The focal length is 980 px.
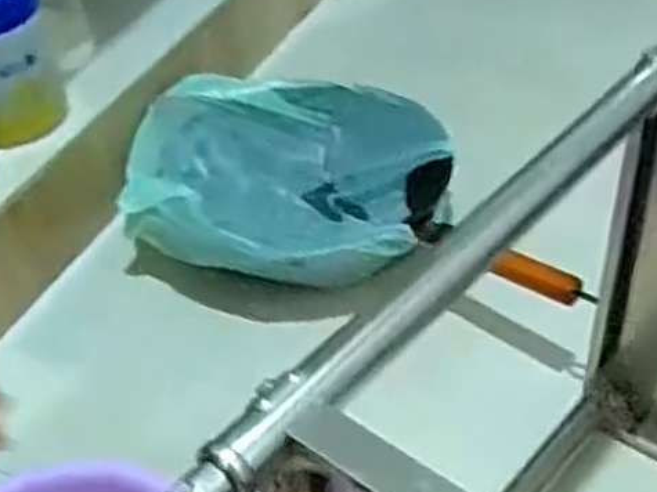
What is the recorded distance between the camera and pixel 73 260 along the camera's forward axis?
3.977 ft

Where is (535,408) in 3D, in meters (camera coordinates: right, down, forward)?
(0.214, 0.168, 1.009)

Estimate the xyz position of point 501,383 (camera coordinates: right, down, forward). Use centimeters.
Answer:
(18.0, 14.3, 101.5)

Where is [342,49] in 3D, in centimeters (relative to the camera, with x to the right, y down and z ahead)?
(2.4, -34.9, 174.0)

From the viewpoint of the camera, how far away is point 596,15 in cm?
191.2

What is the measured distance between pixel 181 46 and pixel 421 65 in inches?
25.16

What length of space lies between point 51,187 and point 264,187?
0.263 metres

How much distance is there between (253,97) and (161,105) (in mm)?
122

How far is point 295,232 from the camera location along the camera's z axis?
1.211m

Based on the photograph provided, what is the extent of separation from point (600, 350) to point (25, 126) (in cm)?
75.2

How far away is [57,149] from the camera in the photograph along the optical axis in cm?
115.8

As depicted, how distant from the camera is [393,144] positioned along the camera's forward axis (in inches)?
51.43

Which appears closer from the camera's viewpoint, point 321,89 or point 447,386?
point 447,386

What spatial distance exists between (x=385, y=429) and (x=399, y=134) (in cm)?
45.0

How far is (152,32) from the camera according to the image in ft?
4.334

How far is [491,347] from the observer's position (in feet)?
3.332

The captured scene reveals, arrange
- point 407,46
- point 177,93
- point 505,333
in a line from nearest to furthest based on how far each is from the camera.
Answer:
point 505,333 → point 177,93 → point 407,46

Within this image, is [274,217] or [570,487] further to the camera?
[274,217]

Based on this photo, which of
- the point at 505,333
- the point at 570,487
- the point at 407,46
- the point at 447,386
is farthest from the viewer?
the point at 407,46

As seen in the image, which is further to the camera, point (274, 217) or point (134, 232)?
point (274, 217)

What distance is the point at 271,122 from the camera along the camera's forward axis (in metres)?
1.286

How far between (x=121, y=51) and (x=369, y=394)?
580 millimetres

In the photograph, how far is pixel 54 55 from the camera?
49.70 inches
